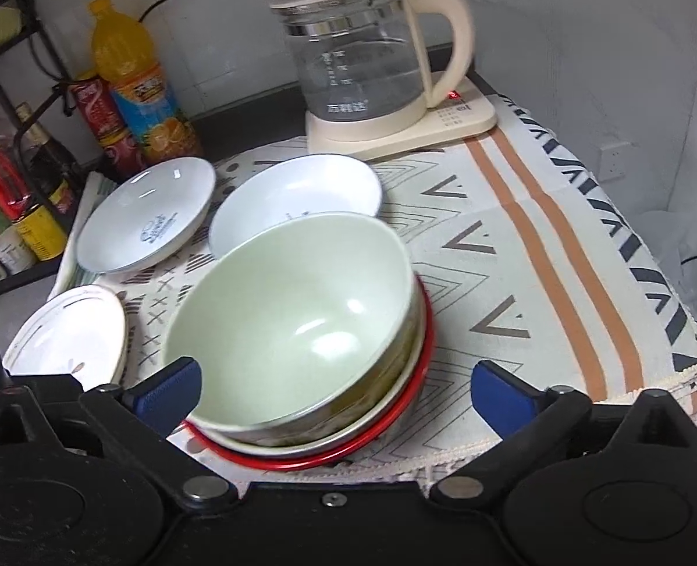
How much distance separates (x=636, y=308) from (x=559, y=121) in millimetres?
543

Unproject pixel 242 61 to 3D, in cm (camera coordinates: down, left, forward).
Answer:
(-31.8, 15.2, 55.2)

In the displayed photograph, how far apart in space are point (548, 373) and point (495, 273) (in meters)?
0.098

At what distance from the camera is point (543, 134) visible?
0.438 metres

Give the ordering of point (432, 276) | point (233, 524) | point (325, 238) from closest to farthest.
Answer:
point (233, 524) → point (325, 238) → point (432, 276)

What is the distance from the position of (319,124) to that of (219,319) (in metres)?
0.301

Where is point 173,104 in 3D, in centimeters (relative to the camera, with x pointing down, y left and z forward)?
(-23.9, 23.7, 51.5)

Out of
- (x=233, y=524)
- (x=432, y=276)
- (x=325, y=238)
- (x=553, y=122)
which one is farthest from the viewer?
(x=553, y=122)

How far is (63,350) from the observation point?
393 millimetres

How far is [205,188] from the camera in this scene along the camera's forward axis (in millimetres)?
486

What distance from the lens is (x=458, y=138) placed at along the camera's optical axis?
468 mm

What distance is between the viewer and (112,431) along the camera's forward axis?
2.70 inches

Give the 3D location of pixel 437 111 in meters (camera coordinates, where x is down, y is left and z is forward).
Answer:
(-0.200, -0.106, 0.474)

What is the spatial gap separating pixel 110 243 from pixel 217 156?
19.2 centimetres

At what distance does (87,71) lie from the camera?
0.473 m

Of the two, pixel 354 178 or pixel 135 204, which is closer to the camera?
pixel 354 178

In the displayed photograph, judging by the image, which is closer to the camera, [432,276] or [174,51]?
[432,276]

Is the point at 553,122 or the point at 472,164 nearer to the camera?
the point at 472,164

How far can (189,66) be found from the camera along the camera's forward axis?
54.1cm

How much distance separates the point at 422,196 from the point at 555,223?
134mm

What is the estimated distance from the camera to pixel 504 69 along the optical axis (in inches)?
23.93

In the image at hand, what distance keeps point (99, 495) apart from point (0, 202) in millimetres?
564

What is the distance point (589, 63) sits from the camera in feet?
1.980
